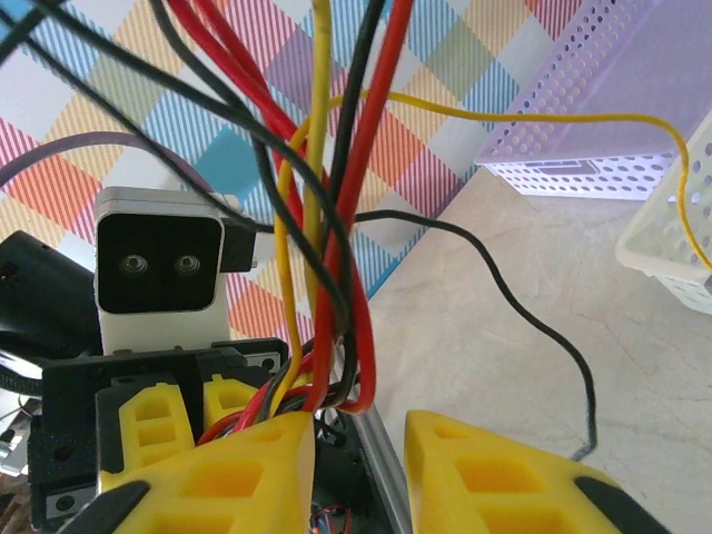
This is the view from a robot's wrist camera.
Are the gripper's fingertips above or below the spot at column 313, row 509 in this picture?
Above.
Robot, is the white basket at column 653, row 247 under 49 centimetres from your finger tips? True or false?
True.
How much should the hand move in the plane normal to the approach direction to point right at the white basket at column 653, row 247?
20.3 centimetres right, 4.4 centimetres down.
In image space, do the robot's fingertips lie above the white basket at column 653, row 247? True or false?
False.
